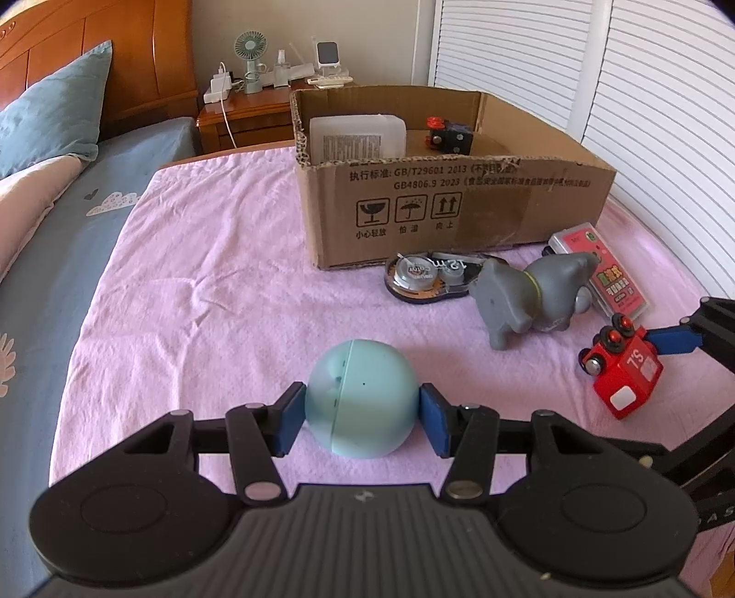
distance camera the tape dispenser Answer: The tape dispenser has a depth from the camera of 20.9 centimeters.
Tell me the distance from the viewpoint to the cardboard box. Answer: The distance between the camera and the cardboard box comes out to 20.5 centimeters.
Estimate the pale teal ball's real width, not how big it looks in the image. Answer: The pale teal ball is roughly 4.6 centimeters across.
closest to cam between the pale teal ball and the white container? Answer: In the comparison between the pale teal ball and the white container, the closer to the camera is the pale teal ball.
Please tell me the depth of the train as seen from the camera. Answer: From the lens, the train is about 14.2 centimeters away.
The small toy car or the fan, which one's closer? Answer: Looking at the fan and the small toy car, what sits nearer the lens is the small toy car.
